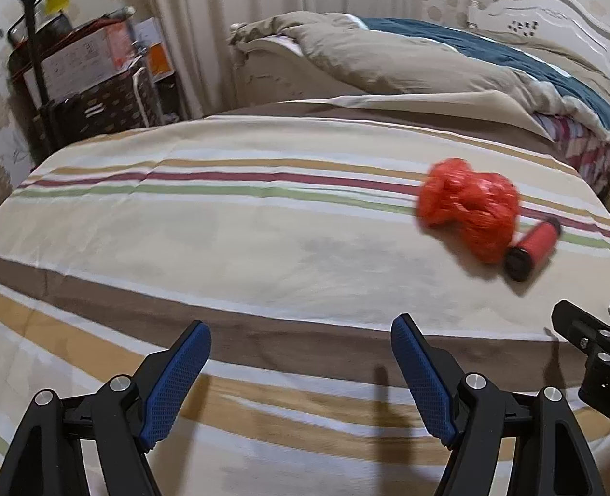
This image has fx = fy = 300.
Report the depth value at the rumpled duvet near (x=392, y=62). -> 0.412 m
Using depth, how far is point (x=500, y=283) from point (x=318, y=163)? -> 0.167 m
So how far away from us is point (x=103, y=44) in this picture? -> 0.582 m
How much distance separates the camera from point (x=500, y=283)? -> 0.152 m
Depth reading at point (x=123, y=93)? -> 0.722 m
ok so point (x=400, y=151) and point (x=522, y=365), which one is further away from the camera in this shot -> point (x=400, y=151)
